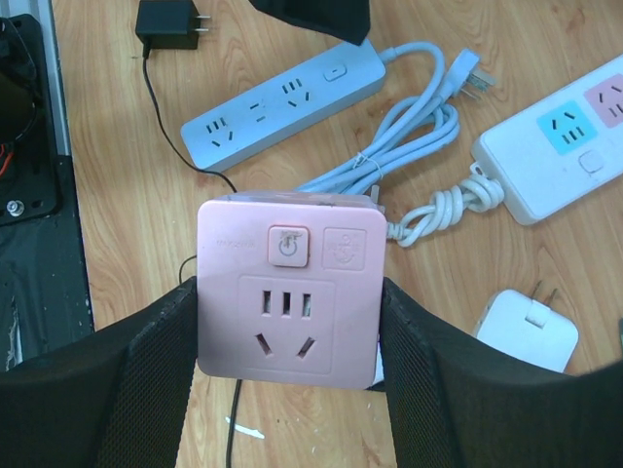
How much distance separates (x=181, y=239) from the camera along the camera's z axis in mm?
357

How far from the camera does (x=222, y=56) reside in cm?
38.1

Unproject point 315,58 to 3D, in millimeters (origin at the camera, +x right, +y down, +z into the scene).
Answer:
(4, -145, 344)

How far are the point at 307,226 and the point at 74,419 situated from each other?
7.8 cm

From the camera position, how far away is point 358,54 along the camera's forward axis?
342mm

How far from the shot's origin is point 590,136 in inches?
12.38

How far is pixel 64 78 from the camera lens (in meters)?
0.390

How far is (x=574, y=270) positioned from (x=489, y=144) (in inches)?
4.75

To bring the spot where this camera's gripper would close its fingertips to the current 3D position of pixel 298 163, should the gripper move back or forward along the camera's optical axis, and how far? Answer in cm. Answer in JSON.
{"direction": "forward", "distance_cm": 21.1}

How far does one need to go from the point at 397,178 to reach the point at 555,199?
118 mm

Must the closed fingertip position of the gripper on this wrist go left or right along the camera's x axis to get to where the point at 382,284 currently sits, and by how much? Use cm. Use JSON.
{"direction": "right", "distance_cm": 3.0}

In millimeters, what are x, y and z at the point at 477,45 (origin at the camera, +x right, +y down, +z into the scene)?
(145, -165, 364)

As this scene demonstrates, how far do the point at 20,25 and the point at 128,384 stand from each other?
455 millimetres

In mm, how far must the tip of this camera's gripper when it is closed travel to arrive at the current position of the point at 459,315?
225

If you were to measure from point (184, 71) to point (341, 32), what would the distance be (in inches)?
8.01

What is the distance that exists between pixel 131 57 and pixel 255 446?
0.360 m

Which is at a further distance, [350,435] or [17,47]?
[17,47]

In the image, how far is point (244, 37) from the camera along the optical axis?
38.3cm

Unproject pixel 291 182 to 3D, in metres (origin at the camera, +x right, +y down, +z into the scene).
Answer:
(-0.017, -0.044, 0.358)

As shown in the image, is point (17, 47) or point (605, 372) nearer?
point (605, 372)

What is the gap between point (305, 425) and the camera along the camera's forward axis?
0.327 meters

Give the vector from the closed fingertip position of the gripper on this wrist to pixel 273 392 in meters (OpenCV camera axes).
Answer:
(-0.023, 0.107, 0.183)

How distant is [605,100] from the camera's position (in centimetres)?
31.8

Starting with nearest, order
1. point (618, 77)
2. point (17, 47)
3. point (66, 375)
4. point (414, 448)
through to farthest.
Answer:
point (66, 375), point (414, 448), point (618, 77), point (17, 47)

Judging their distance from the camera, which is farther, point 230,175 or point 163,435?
point 230,175

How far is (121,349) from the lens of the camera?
0.273 feet

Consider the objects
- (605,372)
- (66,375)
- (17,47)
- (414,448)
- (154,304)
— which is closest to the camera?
(605,372)
